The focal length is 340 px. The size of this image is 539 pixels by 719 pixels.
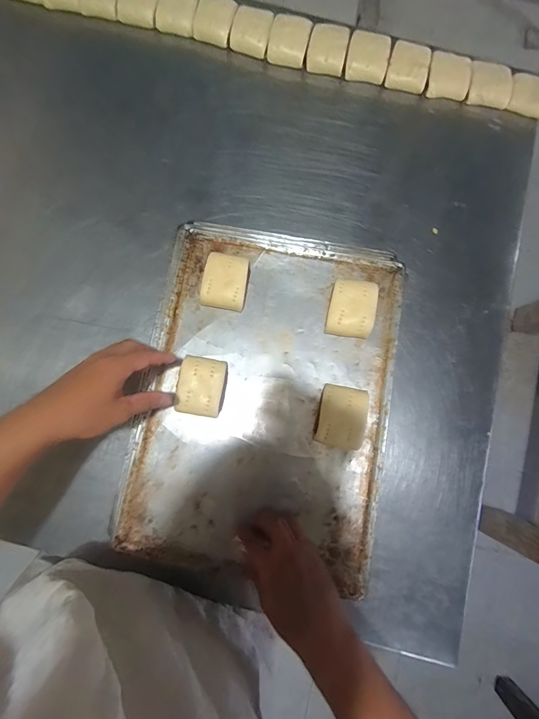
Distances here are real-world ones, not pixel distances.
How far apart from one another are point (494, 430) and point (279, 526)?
1376 mm

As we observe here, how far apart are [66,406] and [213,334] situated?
214mm

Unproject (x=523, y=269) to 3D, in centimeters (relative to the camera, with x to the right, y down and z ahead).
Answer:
(102.6, -36.4, 138.5)

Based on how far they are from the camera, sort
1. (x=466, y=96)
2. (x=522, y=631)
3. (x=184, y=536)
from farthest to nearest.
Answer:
(x=522, y=631)
(x=466, y=96)
(x=184, y=536)

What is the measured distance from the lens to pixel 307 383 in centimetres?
47.8

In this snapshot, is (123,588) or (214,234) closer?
(123,588)

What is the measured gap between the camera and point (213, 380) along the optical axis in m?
0.452

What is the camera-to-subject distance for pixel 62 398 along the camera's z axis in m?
0.323

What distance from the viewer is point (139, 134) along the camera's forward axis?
0.569 metres

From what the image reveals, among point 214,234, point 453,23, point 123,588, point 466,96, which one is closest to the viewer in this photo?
point 123,588

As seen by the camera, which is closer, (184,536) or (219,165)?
(184,536)

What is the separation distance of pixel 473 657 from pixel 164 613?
1.538 metres

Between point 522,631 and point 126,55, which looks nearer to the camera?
point 126,55

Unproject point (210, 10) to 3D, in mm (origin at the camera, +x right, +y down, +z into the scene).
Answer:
(-100, -592, 581)

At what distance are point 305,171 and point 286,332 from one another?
0.286 m

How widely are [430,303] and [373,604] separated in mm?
439

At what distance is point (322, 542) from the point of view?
17.51 inches

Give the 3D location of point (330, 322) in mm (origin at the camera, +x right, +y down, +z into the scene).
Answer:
(84, -51, 472)

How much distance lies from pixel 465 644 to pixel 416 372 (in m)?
1.456

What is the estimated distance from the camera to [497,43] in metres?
1.572

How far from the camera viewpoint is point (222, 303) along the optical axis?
0.472 metres

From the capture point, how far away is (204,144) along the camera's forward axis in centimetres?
56.1

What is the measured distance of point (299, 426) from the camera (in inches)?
18.51
